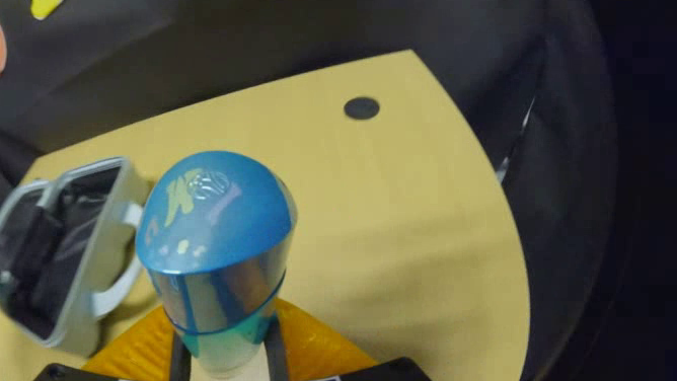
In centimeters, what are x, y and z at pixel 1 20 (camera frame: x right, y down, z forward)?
(-67.5, -43.7, 34.1)

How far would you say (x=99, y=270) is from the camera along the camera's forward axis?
11.89 inches

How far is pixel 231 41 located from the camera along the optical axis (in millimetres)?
572

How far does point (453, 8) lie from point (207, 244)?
738 millimetres

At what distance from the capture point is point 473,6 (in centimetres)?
58.2

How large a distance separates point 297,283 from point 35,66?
0.753 m

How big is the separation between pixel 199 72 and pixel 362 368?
0.685 m

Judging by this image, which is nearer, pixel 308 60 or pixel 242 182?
pixel 242 182

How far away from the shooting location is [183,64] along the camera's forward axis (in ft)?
1.921

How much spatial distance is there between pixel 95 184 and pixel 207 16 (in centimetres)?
41.4

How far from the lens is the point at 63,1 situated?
38.5 cm

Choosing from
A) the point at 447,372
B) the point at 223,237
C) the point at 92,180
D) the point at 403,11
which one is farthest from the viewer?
the point at 403,11

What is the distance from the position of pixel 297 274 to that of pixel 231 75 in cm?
50.3

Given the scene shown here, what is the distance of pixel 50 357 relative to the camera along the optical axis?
0.273m

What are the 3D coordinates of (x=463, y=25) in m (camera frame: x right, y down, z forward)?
(0.311, -0.385, 0.619)

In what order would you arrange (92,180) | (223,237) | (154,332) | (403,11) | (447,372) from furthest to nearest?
1. (403,11)
2. (92,180)
3. (447,372)
4. (154,332)
5. (223,237)

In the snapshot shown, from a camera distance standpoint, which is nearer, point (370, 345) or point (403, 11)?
point (370, 345)

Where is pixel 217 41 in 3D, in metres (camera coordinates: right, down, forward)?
(-0.217, -0.337, 0.565)

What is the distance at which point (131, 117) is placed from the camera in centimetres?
65.3

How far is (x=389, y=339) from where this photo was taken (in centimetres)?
28.2

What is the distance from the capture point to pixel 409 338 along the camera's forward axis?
0.915ft

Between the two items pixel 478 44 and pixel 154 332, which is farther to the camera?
pixel 478 44

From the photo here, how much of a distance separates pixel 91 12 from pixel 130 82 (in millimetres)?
204
